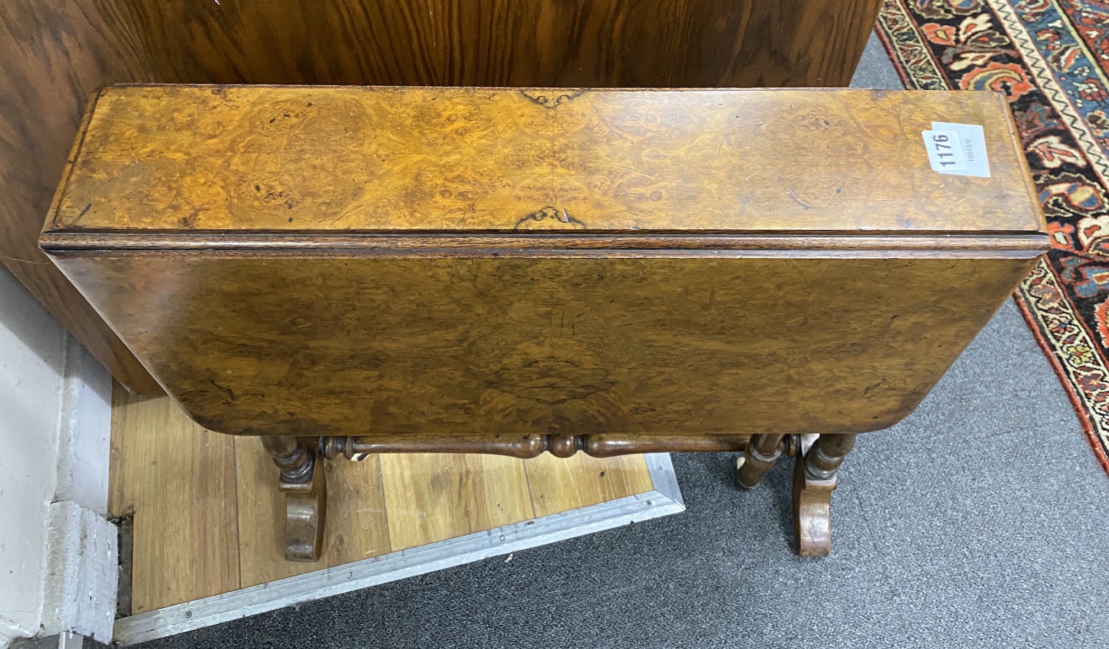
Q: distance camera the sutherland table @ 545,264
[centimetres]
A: 66.9 centimetres.
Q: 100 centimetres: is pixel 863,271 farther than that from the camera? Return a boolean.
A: False
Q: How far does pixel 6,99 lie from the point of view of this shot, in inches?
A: 30.4 inches.
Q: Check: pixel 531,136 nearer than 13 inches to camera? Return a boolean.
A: False
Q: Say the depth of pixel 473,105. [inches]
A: 28.4 inches.
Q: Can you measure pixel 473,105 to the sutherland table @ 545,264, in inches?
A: 5.8 inches.
